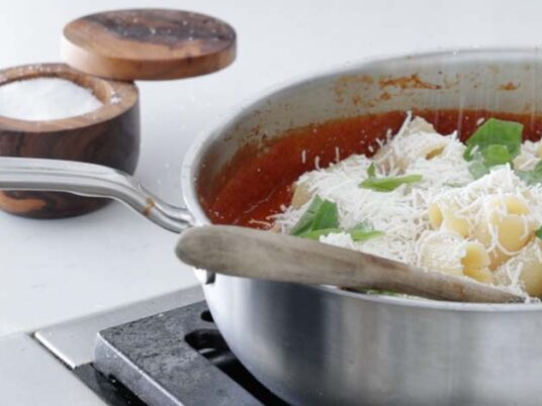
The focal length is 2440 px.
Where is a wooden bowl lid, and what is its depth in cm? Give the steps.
Location: (148, 43)
Opposite edges: (61, 43), (235, 43)
Size in the image = 235 - 61 = 174 px
Real size ≈ 9.2 cm
Depth = focal length * real size / size in the image = 2440 * 9.2 / 174 = 129.0 cm
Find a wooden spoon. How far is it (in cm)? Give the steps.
Location: (319, 266)
Opposite edges: (176, 243), (521, 299)
Size in the image = sqrt((521 - 176)^2 + (299 - 243)^2) = 350 px
Real size ≈ 13.2 cm
Depth = focal length * real size / size in the image = 2440 * 13.2 / 350 = 92.0 cm
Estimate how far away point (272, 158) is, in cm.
114.3
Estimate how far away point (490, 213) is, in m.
1.039
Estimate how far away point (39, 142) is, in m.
1.211
